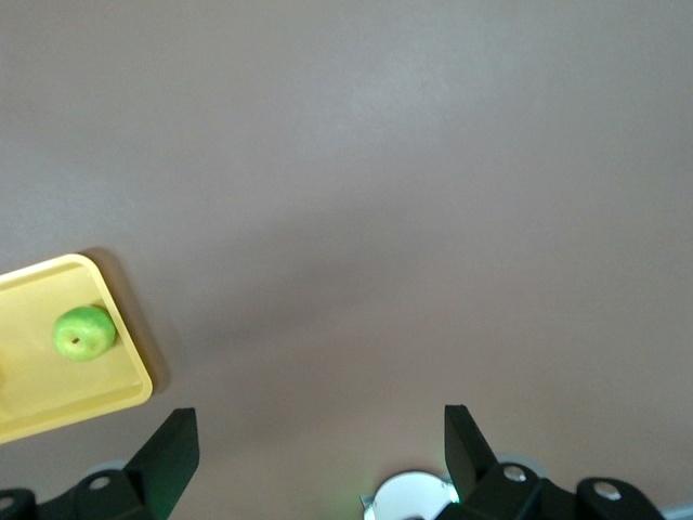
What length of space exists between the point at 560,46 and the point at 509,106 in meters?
0.100

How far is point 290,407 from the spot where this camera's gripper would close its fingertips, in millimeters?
594

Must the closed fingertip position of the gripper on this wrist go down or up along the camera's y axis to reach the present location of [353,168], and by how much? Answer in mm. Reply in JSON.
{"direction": "up", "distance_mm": 196}

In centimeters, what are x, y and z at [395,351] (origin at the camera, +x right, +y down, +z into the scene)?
(7.7, 14.8, 68.9)

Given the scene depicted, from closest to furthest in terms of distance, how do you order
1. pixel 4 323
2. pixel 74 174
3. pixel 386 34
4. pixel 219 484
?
pixel 386 34
pixel 74 174
pixel 4 323
pixel 219 484

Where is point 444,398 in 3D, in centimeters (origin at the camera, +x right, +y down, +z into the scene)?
(16.3, 23.2, 71.2)

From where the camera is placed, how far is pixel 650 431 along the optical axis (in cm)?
72.9

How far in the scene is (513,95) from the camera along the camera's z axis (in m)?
0.584

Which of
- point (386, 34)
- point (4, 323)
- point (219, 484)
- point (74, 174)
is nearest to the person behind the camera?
point (386, 34)

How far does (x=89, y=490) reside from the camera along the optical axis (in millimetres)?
101

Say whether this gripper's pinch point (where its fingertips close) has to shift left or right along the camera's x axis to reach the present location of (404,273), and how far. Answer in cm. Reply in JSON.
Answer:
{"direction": "right", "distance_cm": 9.7}

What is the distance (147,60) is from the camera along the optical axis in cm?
57.3

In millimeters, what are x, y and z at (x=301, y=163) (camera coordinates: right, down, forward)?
(-69, -143, 610)

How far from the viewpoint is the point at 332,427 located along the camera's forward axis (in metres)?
0.729

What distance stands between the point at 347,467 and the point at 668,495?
0.594 metres

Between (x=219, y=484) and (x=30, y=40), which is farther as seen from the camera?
(x=219, y=484)

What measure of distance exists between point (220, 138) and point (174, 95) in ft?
0.273

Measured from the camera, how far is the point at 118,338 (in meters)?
0.679

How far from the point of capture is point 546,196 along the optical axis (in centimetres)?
62.1

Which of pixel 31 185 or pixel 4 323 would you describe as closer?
pixel 31 185

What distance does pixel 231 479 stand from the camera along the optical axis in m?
0.760

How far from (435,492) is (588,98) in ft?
2.184

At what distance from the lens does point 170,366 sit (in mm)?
698

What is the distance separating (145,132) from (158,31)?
0.136 meters

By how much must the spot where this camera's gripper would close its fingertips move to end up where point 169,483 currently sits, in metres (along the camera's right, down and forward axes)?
(-0.044, 0.007, -0.038)

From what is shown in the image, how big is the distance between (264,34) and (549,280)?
553 mm
